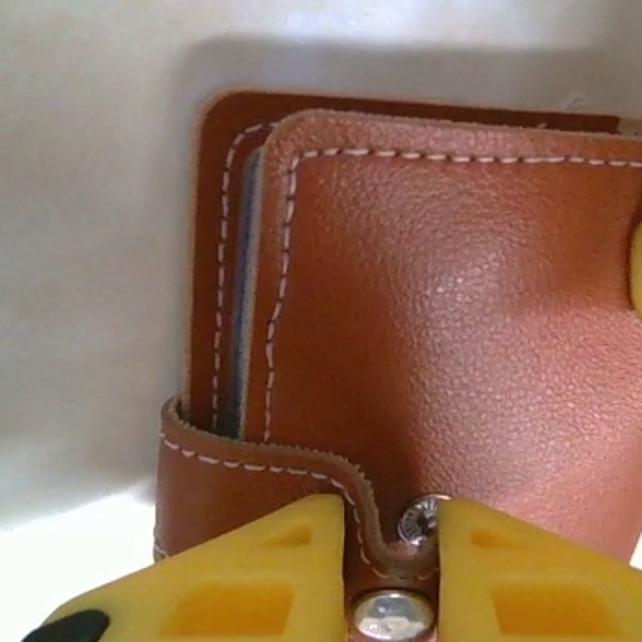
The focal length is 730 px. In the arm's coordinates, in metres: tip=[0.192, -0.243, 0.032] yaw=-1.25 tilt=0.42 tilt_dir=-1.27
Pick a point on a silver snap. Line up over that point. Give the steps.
Silver snap: pixel (393, 617)
Spot straight below the gripper: (393, 536)
Gap right in the picture ≈ -0.004 m
Gap up in the picture ≈ -0.003 m
Picture right, in the arm's axes = (cos(yaw), sin(yaw)) = (cos(-1.25), sin(-1.25)) = (0.315, -0.949)
Picture up, in the arm's axes = (-sin(yaw), cos(yaw)) = (0.949, 0.315)
Move = gap right · picture right + gap up · picture up = -0.004 · (0.315, -0.949) + (-0.003) · (0.949, 0.315) = (-0.004, 0.003) m
Target = tip + move = (0.192, -0.243) + (-0.004, 0.003) = (0.188, -0.240) m
Length of the move = √((-0.004)² + 0.003²) = 0.005 m
Lined up before the move (within 0.02 m)? 0.005 < 0.02, so yes
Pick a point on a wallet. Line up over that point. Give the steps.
Wallet: pixel (419, 328)
Spot straight below the gripper: (393, 536)
Gap right in the picture ≈ 0.004 m
Gap up in the picture ≈ 0.029 m
Picture right, in the arm's axes = (cos(yaw), sin(yaw)) = (cos(-1.25), sin(-1.25)) = (0.315, -0.949)
Picture up, in the arm's axes = (-sin(yaw), cos(yaw)) = (0.949, 0.315)
Move = gap right · picture right + gap up · picture up = 0.004 · (0.315, -0.949) + 0.029 · (0.949, 0.315) = (0.029, 0.005) m
Target = tip + move = (0.192, -0.243) + (0.029, 0.005) = (0.221, -0.238) m
Length of the move = √(0.029² + 0.005²) = 0.029 m
Lined up before the move (within 0.02 m)? 0.029 ≥ 0.02, so no
